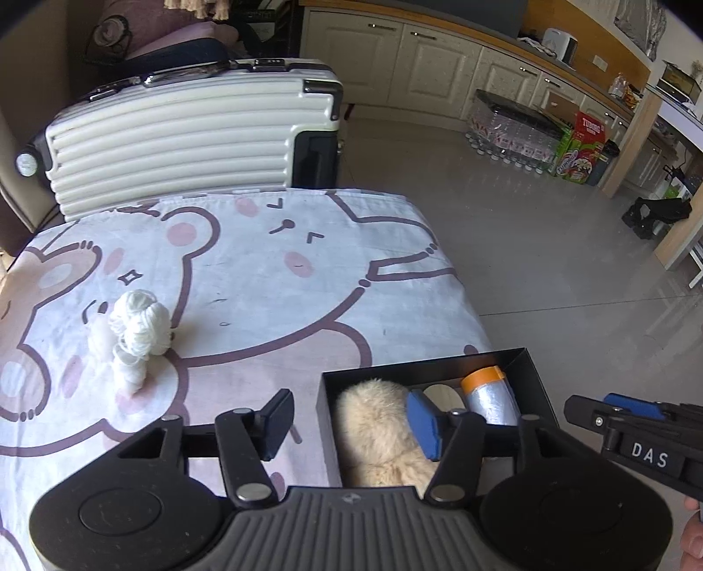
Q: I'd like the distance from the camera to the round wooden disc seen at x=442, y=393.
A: 11.5 inches
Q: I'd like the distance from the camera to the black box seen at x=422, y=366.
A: 10.4 inches
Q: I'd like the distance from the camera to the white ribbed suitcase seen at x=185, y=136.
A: 14.4 inches
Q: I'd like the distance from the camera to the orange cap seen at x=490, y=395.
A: 11.1 inches
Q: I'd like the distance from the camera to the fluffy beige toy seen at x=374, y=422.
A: 8.5 inches
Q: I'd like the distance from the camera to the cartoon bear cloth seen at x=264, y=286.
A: 14.4 inches
